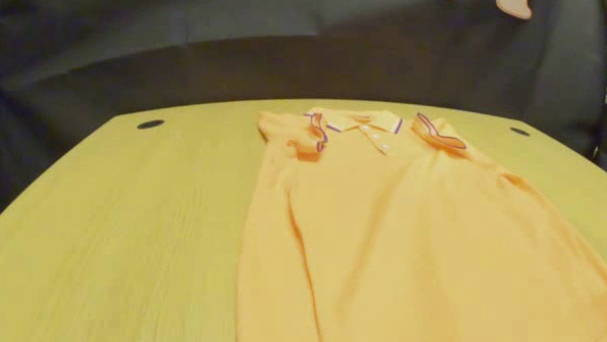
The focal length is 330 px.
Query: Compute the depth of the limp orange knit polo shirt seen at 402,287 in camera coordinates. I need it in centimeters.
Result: About 21.1 centimeters.
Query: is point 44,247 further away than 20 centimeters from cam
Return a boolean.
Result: True
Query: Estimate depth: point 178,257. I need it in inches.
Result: About 9.4 inches.
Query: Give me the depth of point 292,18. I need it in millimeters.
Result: About 725 millimeters.
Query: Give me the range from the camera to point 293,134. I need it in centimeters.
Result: About 50.7 centimeters.
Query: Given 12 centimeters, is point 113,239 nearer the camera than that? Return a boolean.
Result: False
